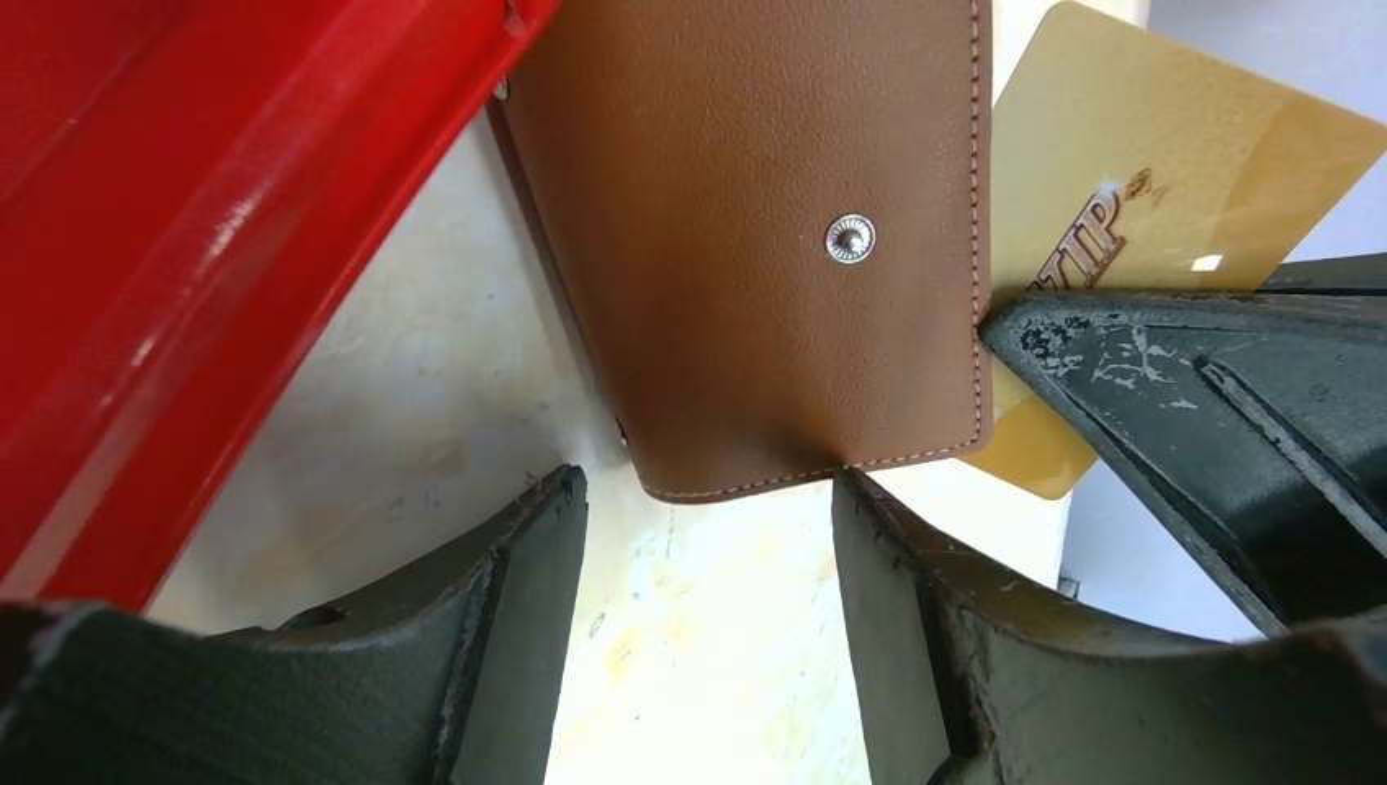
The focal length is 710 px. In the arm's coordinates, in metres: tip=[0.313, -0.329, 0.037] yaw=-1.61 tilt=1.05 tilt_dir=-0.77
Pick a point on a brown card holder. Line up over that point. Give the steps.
Brown card holder: pixel (725, 123)
Where the gripper would land: (705, 484)
Offset right in the picture ≈ -0.021 m, after correcting for the viewing angle (in raw pixels, the point is right of the landing spot)
Offset up in the picture ≈ 0.067 m
Picture right, in the arm's axes = (cos(yaw), sin(yaw)) = (cos(-1.61), sin(-1.61)) = (-0.039, -0.999)
Picture up, in the arm's axes = (-sin(yaw), cos(yaw)) = (0.999, -0.039)
Move = offset right × picture right + offset up × picture up = -0.021 × (-0.039, -0.999) + 0.067 × (0.999, -0.039) = (0.068, 0.018) m
New position = tip + move = (0.313, -0.329) + (0.068, 0.018) = (0.381, -0.311) m
Length of the move = √(0.068² + 0.018²) = 0.070 m
Lined up before moving (within 0.02 m)? 0.070 ≥ 0.02, so no
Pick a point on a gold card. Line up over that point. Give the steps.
Gold card: pixel (1171, 164)
Where the gripper would land: (705, 484)
Offset right in the picture ≈ 0.031 m
Offset up in the picture ≈ 0.062 m
Picture right, in the arm's axes = (cos(yaw), sin(yaw)) = (cos(-1.61), sin(-1.61)) = (-0.039, -0.999)
Picture up, in the arm's axes = (-sin(yaw), cos(yaw)) = (0.999, -0.039)
Move = offset right × picture right + offset up × picture up = 0.031 × (-0.039, -0.999) + 0.062 × (0.999, -0.039) = (0.061, -0.033) m
New position = tip + move = (0.313, -0.329) + (0.061, -0.033) = (0.374, -0.362) m
Length of the move = √(0.061² + (-0.033)²) = 0.069 m
Lined up before moving (within 0.02 m)? 0.069 ≥ 0.02, so no
